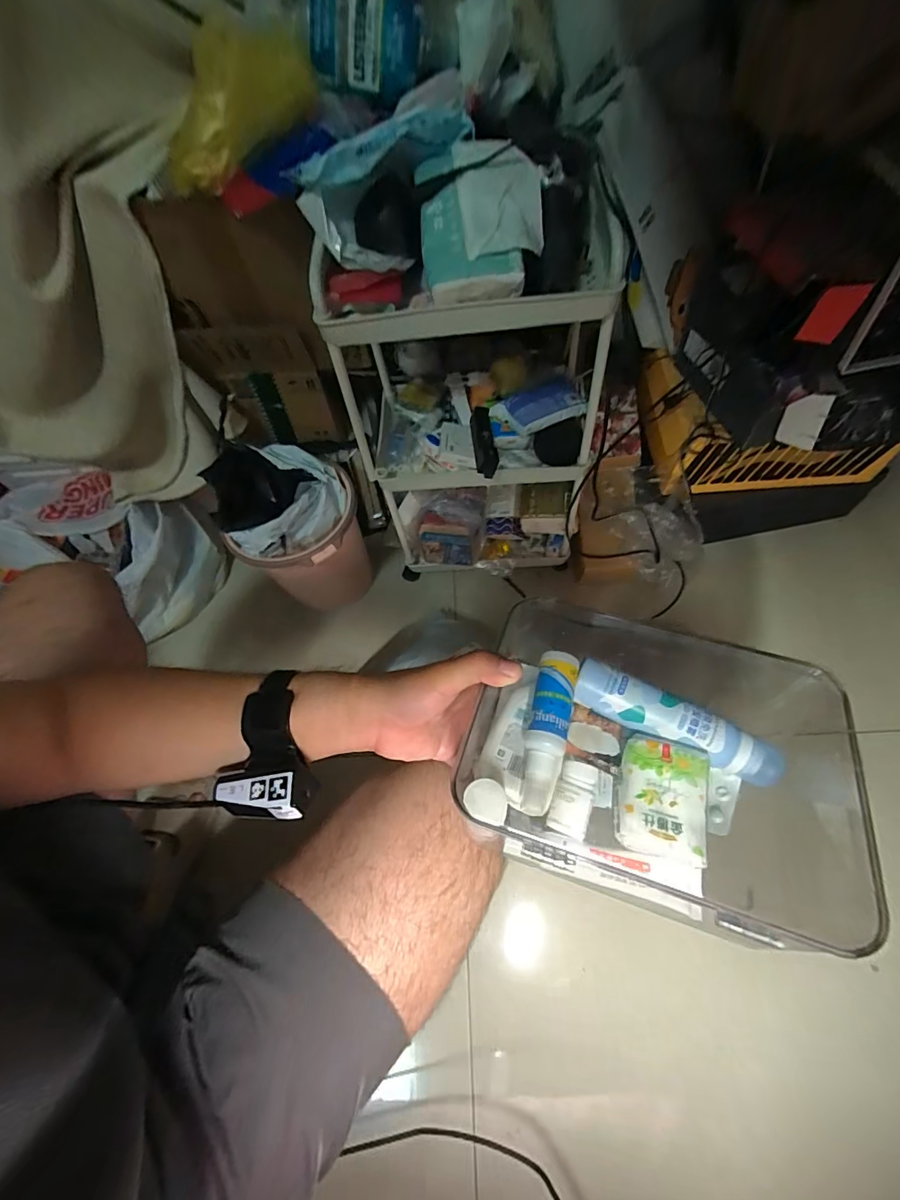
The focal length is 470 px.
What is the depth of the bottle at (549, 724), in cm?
35.4
